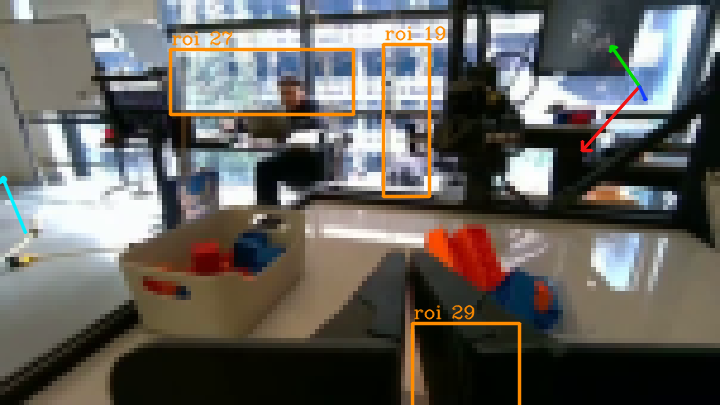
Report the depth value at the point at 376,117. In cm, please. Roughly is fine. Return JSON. {"answer_cm": 321}
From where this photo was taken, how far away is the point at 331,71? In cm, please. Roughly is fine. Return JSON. {"answer_cm": 319}
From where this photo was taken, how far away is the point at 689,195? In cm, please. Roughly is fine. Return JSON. {"answer_cm": 63}
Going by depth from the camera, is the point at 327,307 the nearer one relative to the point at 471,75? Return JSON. {"answer": true}
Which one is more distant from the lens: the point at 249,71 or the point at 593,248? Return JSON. {"answer": "point at 249,71"}
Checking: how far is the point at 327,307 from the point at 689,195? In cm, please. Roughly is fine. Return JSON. {"answer_cm": 66}
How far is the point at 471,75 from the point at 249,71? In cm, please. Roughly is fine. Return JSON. {"answer_cm": 314}
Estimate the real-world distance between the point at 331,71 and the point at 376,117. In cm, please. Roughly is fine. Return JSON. {"answer_cm": 56}
